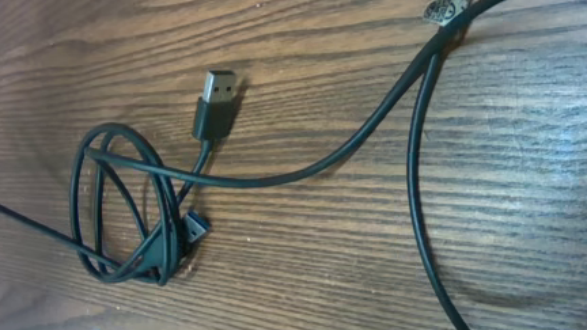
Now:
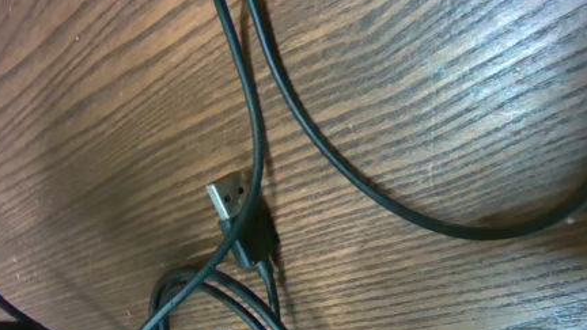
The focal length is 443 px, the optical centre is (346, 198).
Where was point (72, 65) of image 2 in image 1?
[240, 27]
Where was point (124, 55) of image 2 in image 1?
[301, 39]
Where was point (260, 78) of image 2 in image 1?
[436, 116]
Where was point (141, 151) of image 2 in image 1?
[278, 130]
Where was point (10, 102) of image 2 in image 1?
[156, 32]
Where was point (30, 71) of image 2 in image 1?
[192, 14]
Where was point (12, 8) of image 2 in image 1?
out of view
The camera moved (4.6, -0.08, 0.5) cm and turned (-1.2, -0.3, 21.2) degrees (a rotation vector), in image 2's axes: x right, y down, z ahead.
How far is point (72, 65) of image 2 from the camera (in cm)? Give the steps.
In image 1: (240, 27)
Lens distortion: small
Without the rotation = (240, 27) rotated by (1.2, 0.3, -21.2) degrees = (185, 67)
Shift in x = 185 − 72 = 113 px
Pixels from centre = 185 − 346 = -161 px
Depth = (focal length × move right − pixels from centre × move ahead) / shift = (443 × 4.6 − (-161) × 0.5) / 113 = (2037.8 − (-80.5)) / 113 = 2118.3 / 113 = 18.7 cm
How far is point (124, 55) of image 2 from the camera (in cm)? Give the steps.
In image 1: (301, 39)
Lens distortion: small
Without the rotation = (301, 39) rotated by (1.2, 0.3, -21.2) degrees = (246, 56)
Shift in x = 246 − 124 = 122 px
Pixels from centre = 246 − 346 = -100 px
Depth = (focal length × move right − pixels from centre × move ahead) / shift = (443 × 4.6 − (-100) × 0.5) / 122 = (2037.8 − (-50)) / 122 = 2087.8 / 122 = 17.1 cm
